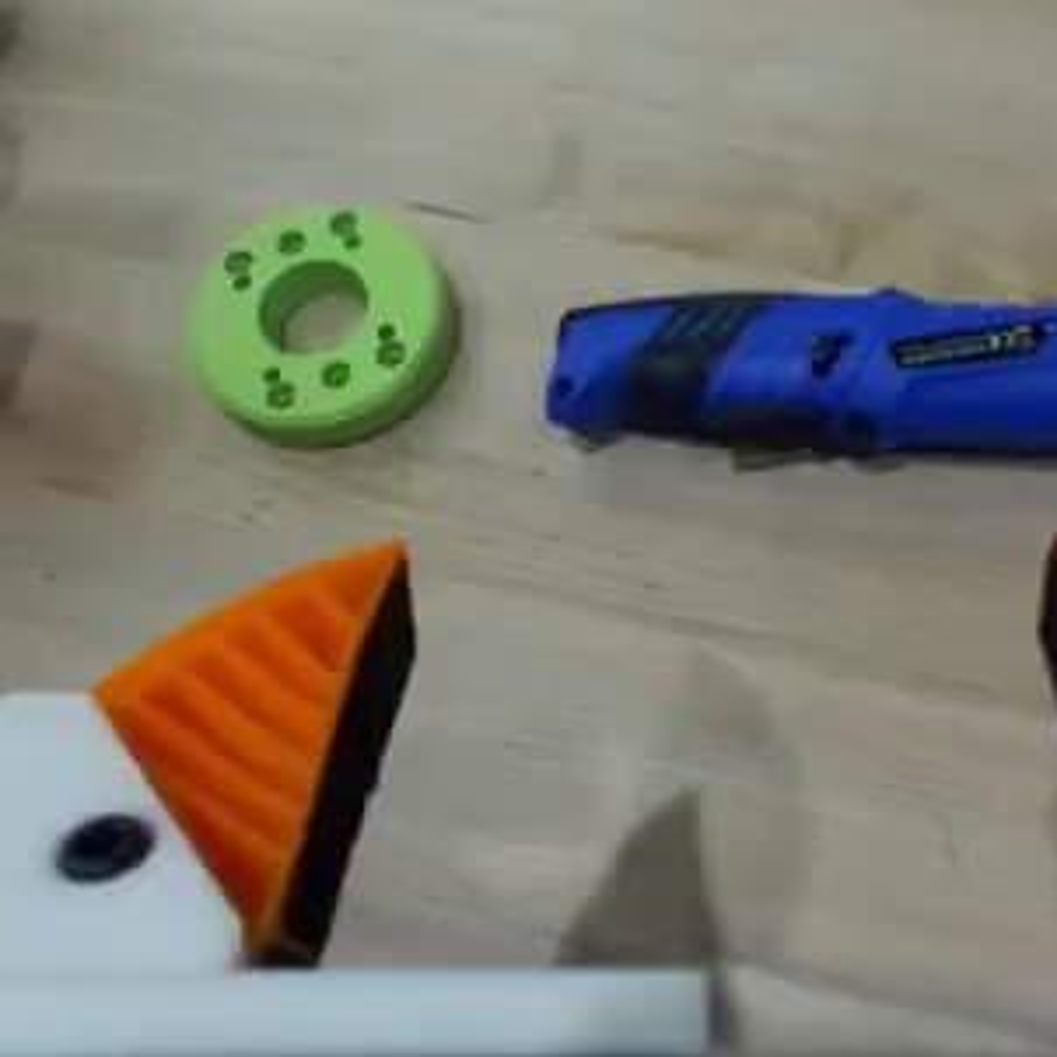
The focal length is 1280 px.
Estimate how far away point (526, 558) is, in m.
0.417
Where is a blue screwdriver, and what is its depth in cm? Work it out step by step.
Pixel: (883, 372)
Edge pixels: (913, 295), (913, 456)
Apparent span = 456 − 295 = 161 px
Actual span ≈ 5.0 cm
Depth = focal length × actual span / apparent span = 1280 × 5.0 / 161 = 39.8 cm
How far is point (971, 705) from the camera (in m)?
0.388
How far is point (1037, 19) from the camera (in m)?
0.487
